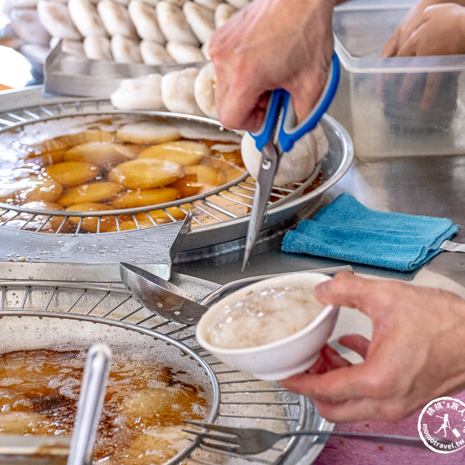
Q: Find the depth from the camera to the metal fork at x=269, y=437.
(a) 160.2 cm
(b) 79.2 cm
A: b
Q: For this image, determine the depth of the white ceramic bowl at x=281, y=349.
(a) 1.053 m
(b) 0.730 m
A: b
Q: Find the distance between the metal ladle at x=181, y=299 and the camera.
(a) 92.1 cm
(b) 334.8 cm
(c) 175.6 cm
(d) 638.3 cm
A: a
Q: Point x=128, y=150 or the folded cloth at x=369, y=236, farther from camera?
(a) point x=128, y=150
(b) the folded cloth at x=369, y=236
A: a
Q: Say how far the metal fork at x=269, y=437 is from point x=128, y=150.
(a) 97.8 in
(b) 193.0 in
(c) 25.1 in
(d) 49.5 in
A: c
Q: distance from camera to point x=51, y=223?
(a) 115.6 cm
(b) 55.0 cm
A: a
